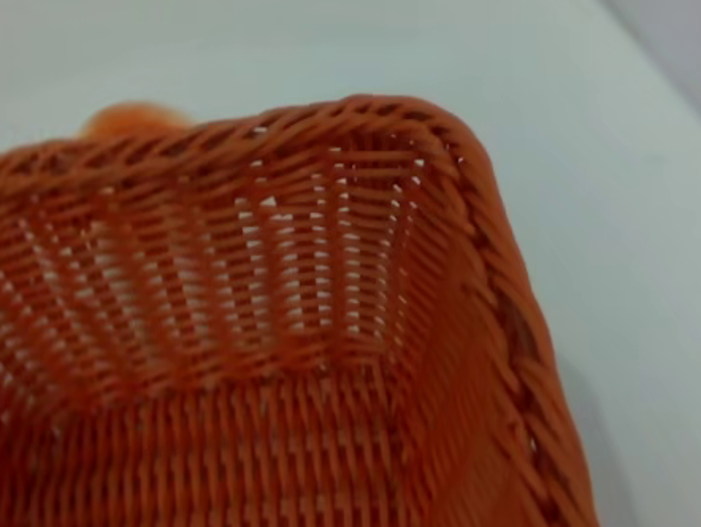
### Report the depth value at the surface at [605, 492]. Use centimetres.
32.2

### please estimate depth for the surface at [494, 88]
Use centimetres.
47.4

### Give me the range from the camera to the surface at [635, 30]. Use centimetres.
50.1

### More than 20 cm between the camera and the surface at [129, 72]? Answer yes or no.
yes

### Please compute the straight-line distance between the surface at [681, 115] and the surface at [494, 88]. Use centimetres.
8.8

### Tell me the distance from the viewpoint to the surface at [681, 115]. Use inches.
18.1

